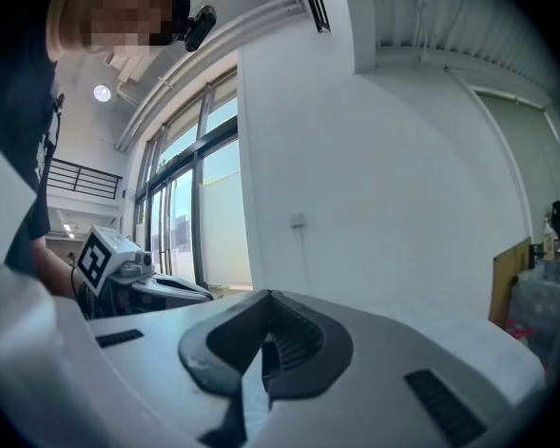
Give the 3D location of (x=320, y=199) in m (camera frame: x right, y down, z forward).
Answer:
(0.251, -0.152, 0.861)

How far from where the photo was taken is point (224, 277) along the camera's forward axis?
143.0 cm

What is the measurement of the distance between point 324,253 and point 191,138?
276.5 centimetres

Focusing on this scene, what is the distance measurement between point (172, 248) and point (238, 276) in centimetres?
128.9

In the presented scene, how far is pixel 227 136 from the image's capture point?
163.3 centimetres

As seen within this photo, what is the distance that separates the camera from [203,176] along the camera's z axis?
1.78m

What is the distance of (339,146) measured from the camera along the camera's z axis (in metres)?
0.84

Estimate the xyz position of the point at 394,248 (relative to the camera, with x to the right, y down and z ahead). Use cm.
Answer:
(63.5, 13.6, 68.0)

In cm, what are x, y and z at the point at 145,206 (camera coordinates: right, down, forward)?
(-276.3, -35.9, 228.3)

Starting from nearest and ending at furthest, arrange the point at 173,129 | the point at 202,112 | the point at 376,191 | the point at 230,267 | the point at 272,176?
the point at 376,191, the point at 272,176, the point at 230,267, the point at 202,112, the point at 173,129

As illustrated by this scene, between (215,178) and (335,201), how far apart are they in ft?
4.94

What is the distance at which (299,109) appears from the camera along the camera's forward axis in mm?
974

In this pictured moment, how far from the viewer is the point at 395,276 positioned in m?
0.66

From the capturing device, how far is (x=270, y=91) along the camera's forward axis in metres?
1.11

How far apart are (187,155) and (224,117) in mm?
807

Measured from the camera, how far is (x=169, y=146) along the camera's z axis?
2.40m

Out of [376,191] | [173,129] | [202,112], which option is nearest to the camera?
[376,191]

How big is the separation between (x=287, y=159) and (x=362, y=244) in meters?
0.74

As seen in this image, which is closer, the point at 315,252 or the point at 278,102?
the point at 315,252

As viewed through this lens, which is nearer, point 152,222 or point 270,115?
point 270,115

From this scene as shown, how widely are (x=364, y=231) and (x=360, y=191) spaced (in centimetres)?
23.3

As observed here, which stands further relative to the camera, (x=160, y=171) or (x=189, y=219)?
(x=160, y=171)

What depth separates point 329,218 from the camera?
83.1cm
